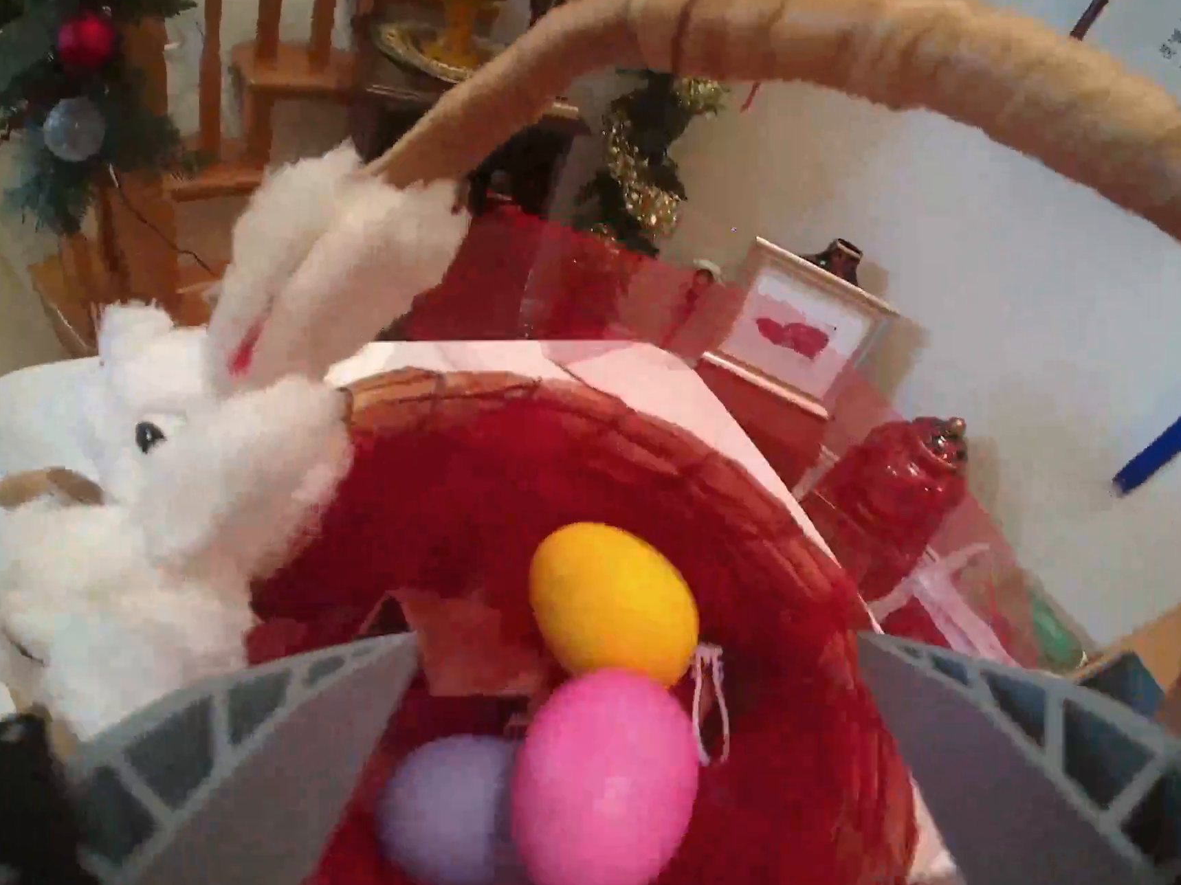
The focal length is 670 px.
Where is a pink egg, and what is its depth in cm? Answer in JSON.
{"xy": [608, 755], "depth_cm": 13.2}
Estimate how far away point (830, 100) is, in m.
1.223
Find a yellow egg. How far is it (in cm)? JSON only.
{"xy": [608, 599], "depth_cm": 17.3}
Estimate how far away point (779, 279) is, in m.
1.266
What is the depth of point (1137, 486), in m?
1.133
